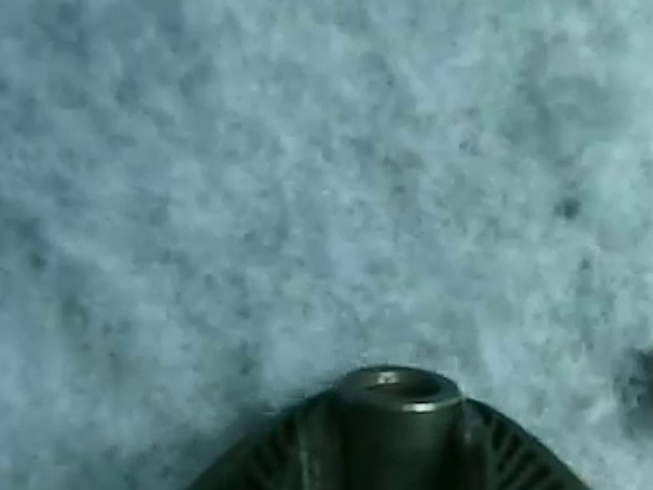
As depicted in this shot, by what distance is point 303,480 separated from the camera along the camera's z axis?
0.11 m

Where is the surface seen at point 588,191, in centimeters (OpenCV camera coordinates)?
(4.3, -0.9, 12.4)

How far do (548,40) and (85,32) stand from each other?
6.8 centimetres

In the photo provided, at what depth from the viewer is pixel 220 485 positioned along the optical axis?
0.335ft

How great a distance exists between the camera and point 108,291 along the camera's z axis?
124mm

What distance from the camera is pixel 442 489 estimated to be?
11.4 centimetres

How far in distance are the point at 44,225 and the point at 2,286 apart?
0.036 feet

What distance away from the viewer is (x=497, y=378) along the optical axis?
130mm

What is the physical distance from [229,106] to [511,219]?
47 millimetres

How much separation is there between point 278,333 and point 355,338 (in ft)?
0.04

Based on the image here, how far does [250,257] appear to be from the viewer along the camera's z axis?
4.89 inches

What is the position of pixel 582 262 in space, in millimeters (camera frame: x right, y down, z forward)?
(43, 3, 127)

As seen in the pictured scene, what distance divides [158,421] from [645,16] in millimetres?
100

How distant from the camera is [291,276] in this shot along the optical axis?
4.92 inches

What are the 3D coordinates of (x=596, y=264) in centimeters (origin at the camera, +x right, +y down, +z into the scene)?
(4.5, 0.3, 12.7)

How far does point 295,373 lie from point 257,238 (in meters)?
0.02

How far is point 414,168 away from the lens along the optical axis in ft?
0.40

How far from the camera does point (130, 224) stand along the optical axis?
122mm
